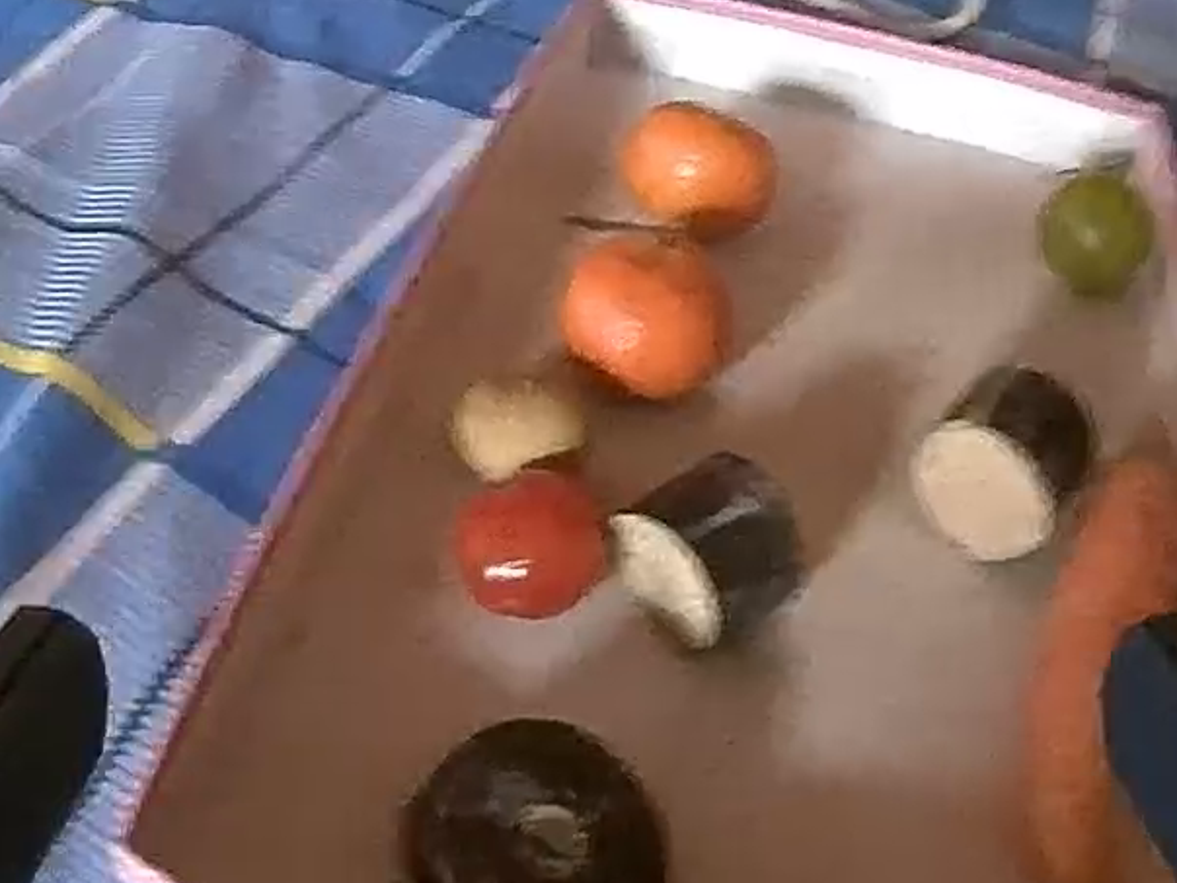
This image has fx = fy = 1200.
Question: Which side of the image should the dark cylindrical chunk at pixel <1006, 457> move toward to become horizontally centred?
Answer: left

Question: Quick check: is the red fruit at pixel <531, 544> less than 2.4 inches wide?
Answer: yes

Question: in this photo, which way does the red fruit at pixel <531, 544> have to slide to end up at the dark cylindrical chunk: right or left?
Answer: right

